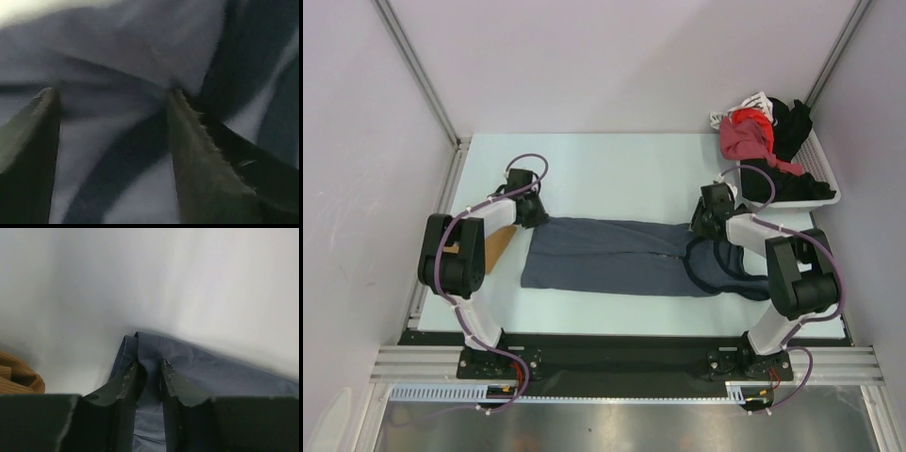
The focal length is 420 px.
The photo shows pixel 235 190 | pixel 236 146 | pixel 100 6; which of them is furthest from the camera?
pixel 100 6

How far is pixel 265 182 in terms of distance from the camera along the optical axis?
77 mm

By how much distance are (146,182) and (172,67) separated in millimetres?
52

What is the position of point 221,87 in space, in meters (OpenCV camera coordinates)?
(0.027, -0.009, 0.162)

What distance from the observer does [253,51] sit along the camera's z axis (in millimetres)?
155

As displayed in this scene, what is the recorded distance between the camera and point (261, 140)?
165 mm

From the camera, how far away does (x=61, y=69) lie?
158 mm

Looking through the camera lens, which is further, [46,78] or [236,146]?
[46,78]

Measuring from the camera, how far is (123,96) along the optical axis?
163mm

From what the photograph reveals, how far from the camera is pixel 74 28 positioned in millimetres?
152

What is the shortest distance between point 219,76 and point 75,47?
0.181ft

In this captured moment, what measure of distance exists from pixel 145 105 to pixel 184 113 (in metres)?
0.04

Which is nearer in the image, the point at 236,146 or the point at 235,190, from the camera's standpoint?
the point at 235,190

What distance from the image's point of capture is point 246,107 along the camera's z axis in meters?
0.16

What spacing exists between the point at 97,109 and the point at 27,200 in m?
0.07

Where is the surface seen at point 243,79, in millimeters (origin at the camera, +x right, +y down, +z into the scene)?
(35, -12, 160)

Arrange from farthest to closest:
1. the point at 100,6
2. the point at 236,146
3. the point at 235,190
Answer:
the point at 100,6
the point at 236,146
the point at 235,190

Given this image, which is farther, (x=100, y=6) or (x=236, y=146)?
(x=100, y=6)

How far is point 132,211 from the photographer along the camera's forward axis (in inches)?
7.17

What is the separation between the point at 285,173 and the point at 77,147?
103mm

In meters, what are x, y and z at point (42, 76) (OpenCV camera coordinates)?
(-0.042, -0.014, 0.160)

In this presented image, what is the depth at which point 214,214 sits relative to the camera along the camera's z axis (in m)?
0.09
